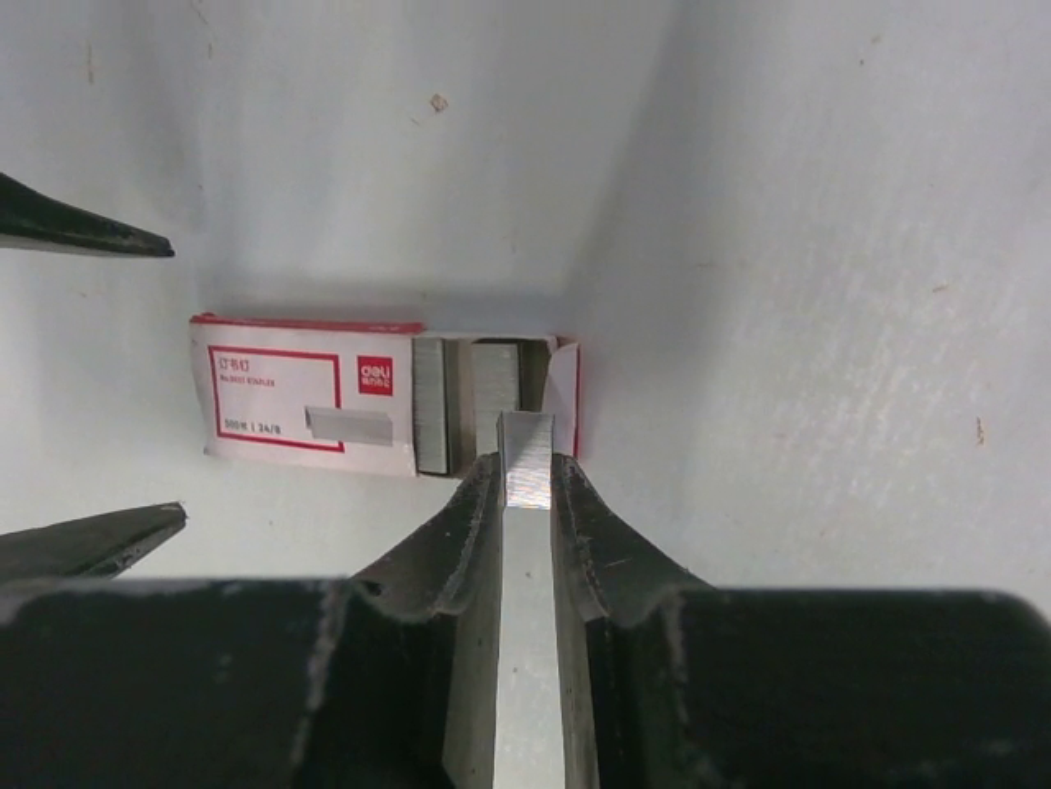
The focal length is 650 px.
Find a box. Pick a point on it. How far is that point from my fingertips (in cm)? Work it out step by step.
Where the fingertips would meet: pixel (527, 472), depth ≈ 14.9 cm
Box: pixel (370, 398), depth ≈ 16.9 cm
Forward = object depth - fingertip depth = 16.9 - 14.9 = 2.0 cm
Right of the fingertips ≈ -4.2 cm
Down from the fingertips ≈ -1.7 cm
Total distance = sqrt(forward^2 + right^2 + down^2) = sqrt(2.0^2 + (-4.2)^2 + (-1.7)^2) = 5.0 cm
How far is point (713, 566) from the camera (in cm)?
16.6
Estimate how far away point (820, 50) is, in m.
0.13
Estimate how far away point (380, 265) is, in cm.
16.9
